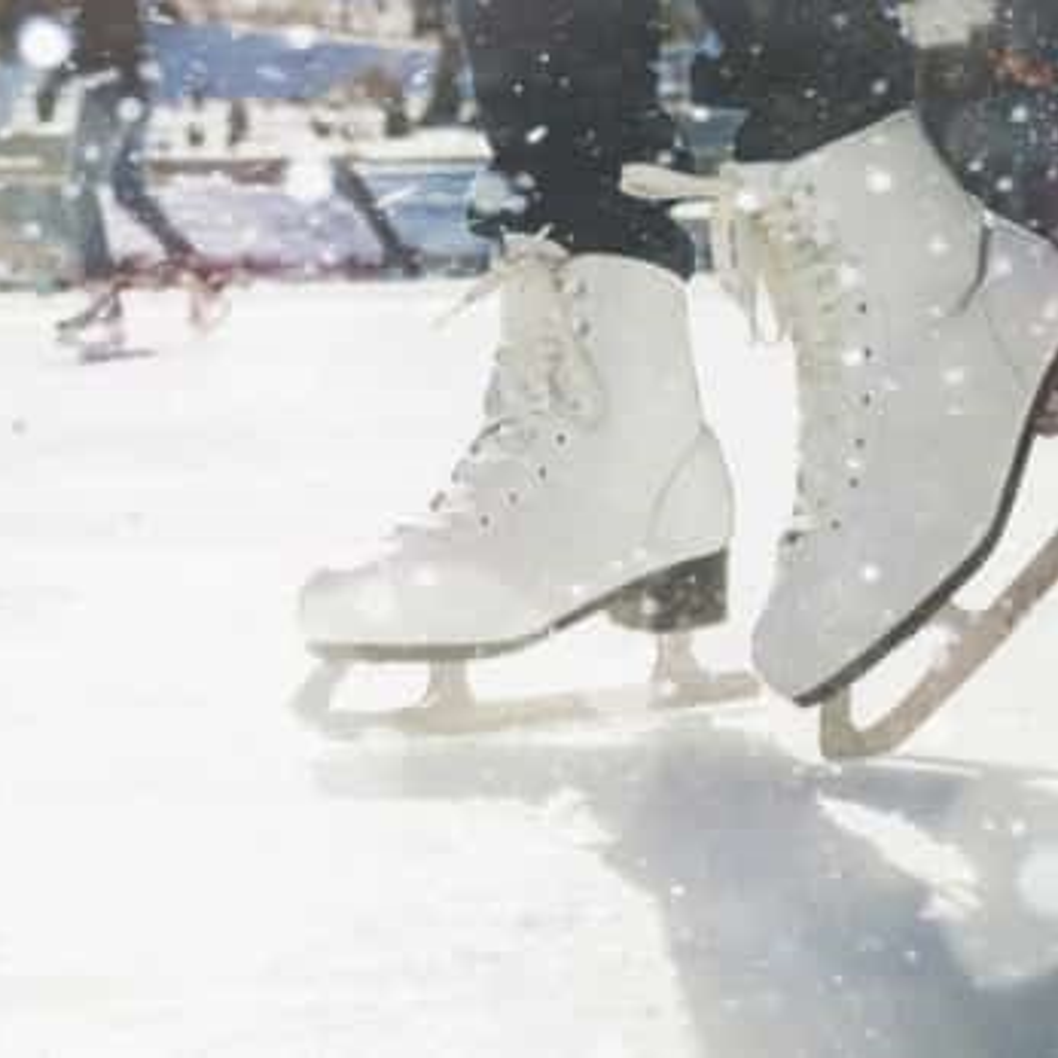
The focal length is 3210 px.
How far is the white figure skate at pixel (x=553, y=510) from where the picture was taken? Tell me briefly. 5.8 feet.
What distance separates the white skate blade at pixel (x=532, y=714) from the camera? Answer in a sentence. It's about 5.8 feet away.
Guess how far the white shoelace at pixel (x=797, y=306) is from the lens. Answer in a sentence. It's roughly 5.5 feet from the lens.
